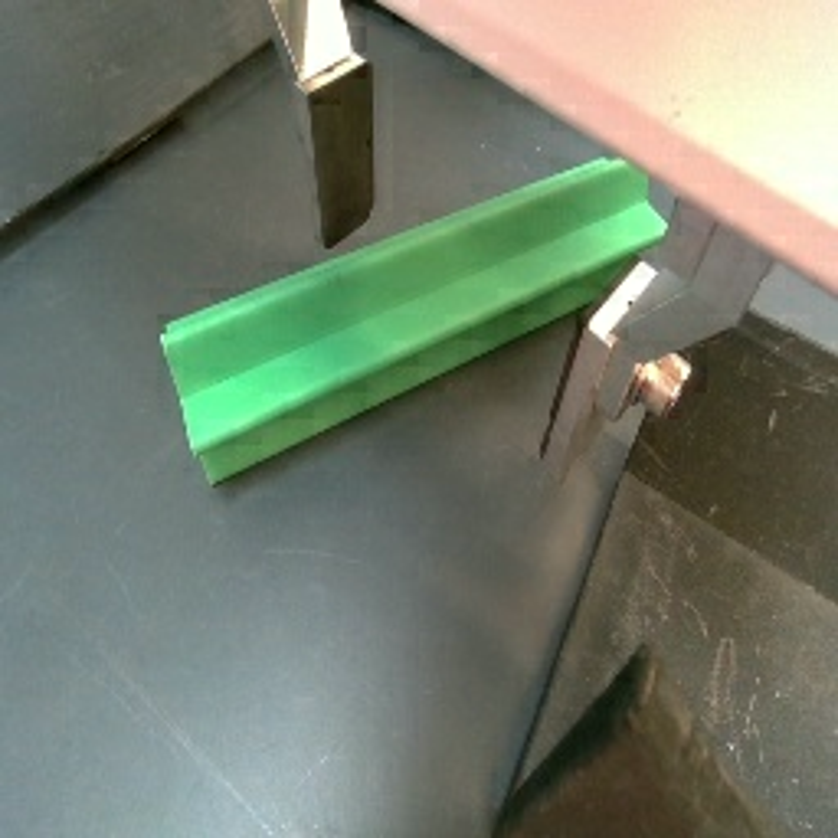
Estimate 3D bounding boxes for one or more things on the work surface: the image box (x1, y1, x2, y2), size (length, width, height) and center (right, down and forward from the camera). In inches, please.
- green plastic block: [160, 160, 665, 481], [5.8, 0.9, 1.3], [0.3, -0.9, 5.9] in

